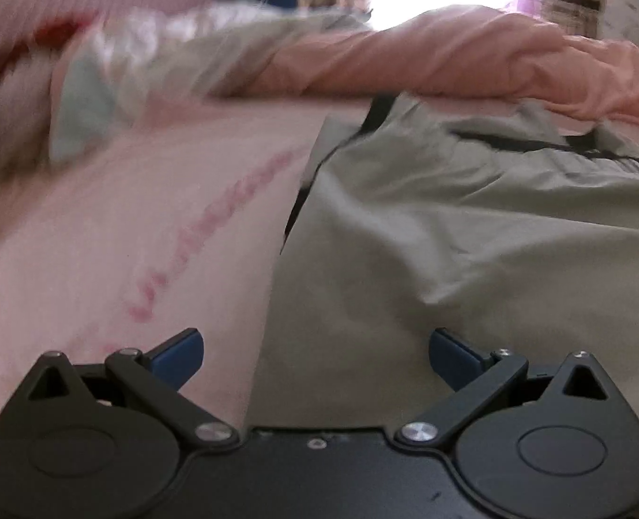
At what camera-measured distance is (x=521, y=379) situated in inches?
3.11

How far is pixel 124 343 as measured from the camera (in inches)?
7.67

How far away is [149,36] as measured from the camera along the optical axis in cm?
60.5

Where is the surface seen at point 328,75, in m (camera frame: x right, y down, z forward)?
(0.016, -0.312, 0.538)

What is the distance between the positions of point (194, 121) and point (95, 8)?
97.2 cm

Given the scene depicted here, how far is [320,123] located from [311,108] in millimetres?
74

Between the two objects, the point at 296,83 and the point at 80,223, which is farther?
the point at 296,83

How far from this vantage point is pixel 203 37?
54.3 cm

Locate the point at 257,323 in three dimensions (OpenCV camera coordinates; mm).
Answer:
(-37, 38, 206)

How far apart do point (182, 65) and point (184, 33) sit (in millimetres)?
316

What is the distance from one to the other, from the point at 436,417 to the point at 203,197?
0.295 metres

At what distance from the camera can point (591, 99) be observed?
472 millimetres

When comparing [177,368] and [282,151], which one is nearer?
[177,368]

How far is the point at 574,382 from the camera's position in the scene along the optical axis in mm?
74

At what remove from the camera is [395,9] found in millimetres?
2193

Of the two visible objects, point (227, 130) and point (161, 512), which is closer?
point (161, 512)

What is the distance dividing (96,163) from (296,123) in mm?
286

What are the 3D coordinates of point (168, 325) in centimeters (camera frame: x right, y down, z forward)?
(-9.6, 4.2, 20.6)

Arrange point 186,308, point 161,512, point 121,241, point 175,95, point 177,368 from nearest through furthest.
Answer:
point 161,512 → point 177,368 → point 186,308 → point 121,241 → point 175,95

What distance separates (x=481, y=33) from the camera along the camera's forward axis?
0.467 metres

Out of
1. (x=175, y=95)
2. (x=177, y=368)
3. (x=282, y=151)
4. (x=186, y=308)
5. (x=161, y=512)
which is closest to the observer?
(x=161, y=512)

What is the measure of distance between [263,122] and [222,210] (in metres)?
0.213

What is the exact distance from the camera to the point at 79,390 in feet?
0.214
